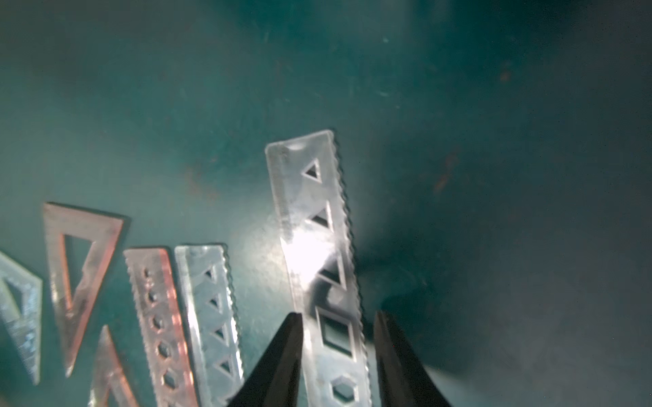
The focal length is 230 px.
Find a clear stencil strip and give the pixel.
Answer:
(317, 228)

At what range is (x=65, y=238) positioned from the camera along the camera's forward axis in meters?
0.147

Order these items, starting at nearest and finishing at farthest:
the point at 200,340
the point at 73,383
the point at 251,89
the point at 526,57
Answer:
the point at 526,57 → the point at 251,89 → the point at 200,340 → the point at 73,383

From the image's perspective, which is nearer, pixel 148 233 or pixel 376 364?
pixel 376 364

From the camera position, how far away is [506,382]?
0.090 m

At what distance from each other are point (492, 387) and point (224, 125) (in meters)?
0.155

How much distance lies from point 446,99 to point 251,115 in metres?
0.081

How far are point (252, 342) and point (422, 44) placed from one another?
5.80 inches

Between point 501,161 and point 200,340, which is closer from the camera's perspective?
point 501,161

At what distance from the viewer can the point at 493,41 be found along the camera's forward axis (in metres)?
0.078

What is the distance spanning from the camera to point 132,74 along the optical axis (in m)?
0.118

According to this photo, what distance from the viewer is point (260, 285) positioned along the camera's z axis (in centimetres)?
11.3

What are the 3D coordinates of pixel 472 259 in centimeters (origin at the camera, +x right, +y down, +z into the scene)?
(5.5, 2.2, 8.8)

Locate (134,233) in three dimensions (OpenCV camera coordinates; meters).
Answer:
(-0.113, 0.018, 0.131)

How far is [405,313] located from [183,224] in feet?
0.383

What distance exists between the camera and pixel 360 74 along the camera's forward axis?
9.0 cm

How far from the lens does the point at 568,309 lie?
82mm

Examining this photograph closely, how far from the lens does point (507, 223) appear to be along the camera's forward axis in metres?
0.083
